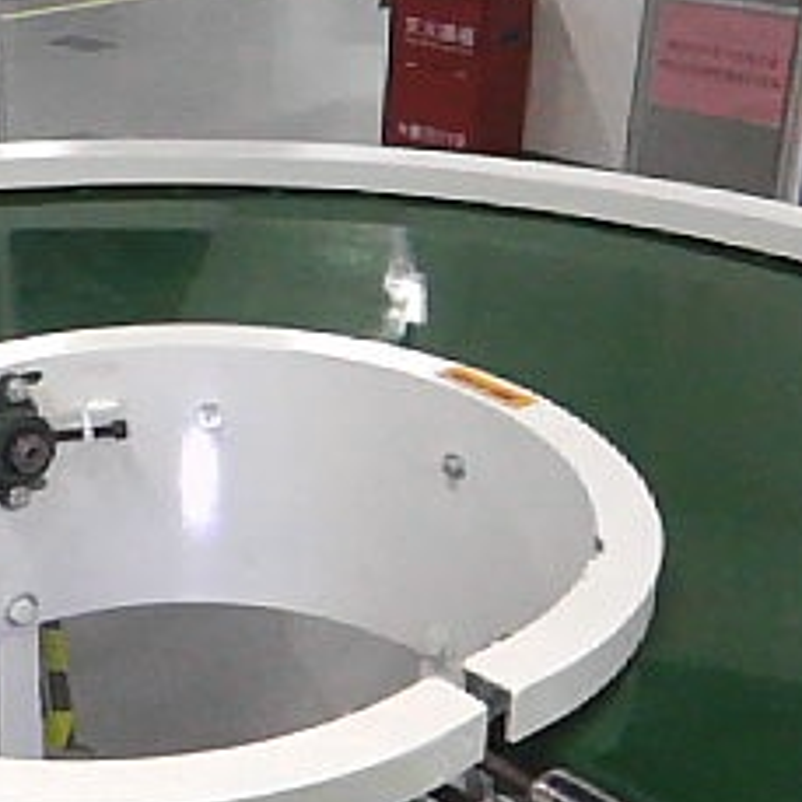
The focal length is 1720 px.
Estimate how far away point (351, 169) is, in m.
1.783
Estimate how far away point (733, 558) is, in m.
1.102
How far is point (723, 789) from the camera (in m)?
0.881
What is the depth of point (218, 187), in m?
1.799
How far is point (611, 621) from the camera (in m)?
0.945
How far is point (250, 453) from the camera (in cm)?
134.4
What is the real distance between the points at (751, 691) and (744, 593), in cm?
10.1
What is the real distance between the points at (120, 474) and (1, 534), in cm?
10.5
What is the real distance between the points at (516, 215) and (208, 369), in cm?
53.3
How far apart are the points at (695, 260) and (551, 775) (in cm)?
88.5
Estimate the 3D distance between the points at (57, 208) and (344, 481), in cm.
60.8
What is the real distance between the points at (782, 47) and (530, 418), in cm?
244.4
